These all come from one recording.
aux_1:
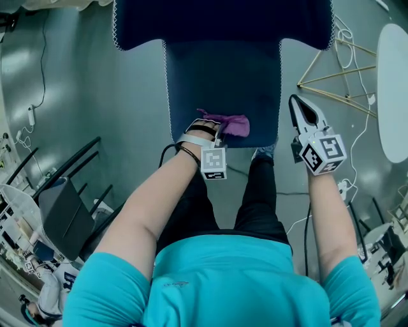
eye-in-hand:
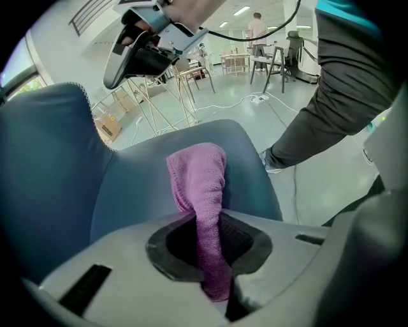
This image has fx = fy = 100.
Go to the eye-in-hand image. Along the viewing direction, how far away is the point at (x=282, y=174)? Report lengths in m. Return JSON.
{"result_m": 0.495}
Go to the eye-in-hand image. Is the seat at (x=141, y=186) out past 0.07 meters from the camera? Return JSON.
{"result": true}
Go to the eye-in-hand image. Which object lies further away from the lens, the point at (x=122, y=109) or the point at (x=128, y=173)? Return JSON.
{"result": "point at (x=122, y=109)"}
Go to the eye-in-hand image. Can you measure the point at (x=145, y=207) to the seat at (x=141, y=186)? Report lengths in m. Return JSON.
{"result_m": 0.043}
